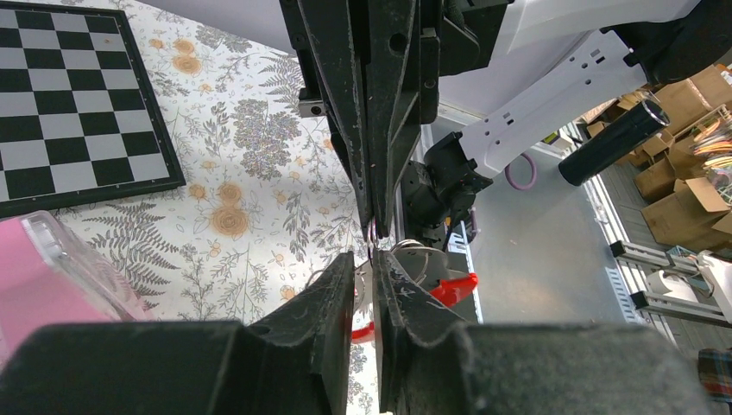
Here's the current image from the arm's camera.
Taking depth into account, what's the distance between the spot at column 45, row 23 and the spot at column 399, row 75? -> 0.573 m or so.
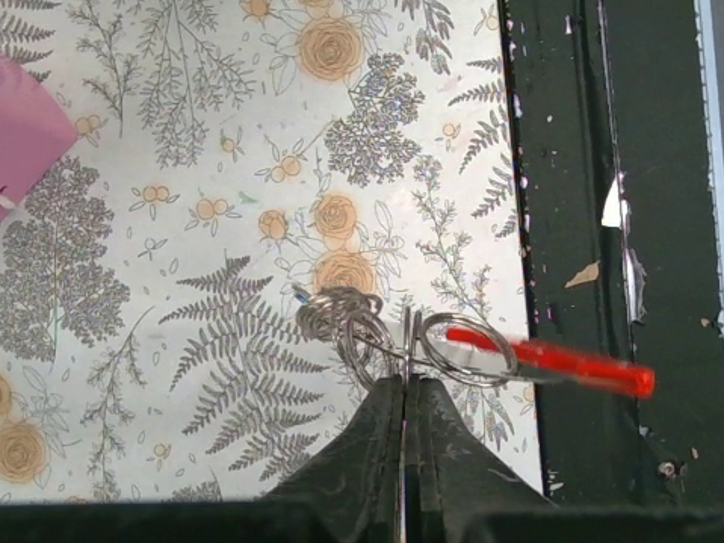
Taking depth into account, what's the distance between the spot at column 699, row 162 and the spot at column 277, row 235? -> 0.270 m or so.
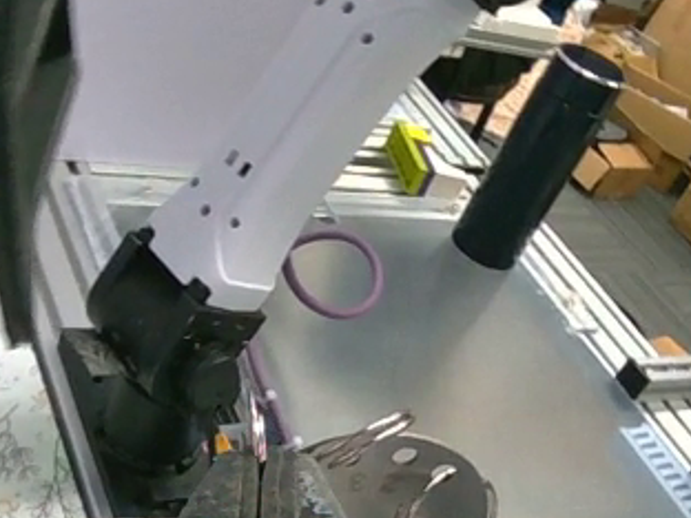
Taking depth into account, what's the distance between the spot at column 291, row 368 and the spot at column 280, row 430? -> 0.072 m or so.
